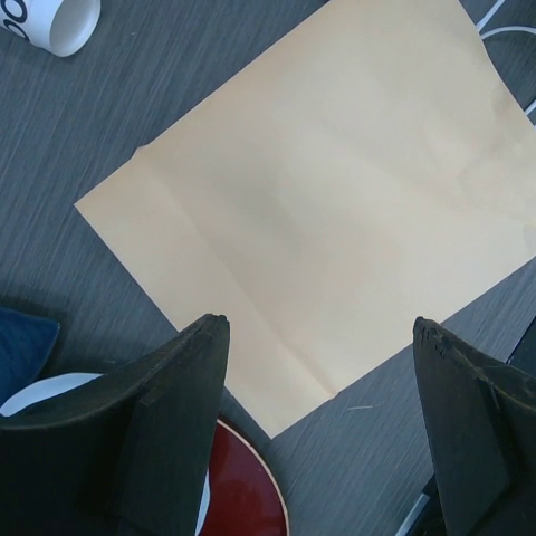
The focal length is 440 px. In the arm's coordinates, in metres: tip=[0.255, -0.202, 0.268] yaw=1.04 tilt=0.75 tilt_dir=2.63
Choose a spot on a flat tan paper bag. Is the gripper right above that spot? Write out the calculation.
Flat tan paper bag: at (328, 190)
Where the gripper would land: (324, 270)
Gap right in the image ≈ 0.002 m
Gap up in the image ≈ 0.052 m
Image right, in the arm's axes = (cos(yaw), sin(yaw)) = (cos(1.04), sin(1.04)) = (0.506, 0.862)
Image up, in the arm's axes = (-sin(yaw), cos(yaw)) = (-0.862, 0.506)
Move = gap right × image right + gap up × image up = 0.002 × (0.506, 0.862) + 0.052 × (-0.862, 0.506) = (-0.044, 0.028) m
Target = tip + move = (0.255, -0.202) + (-0.044, 0.028) = (0.211, -0.174) m
Length of the move = √((-0.044)² + 0.028²) = 0.052 m
Lined up (within 0.02 m)? 0.052 ≥ 0.02, so no
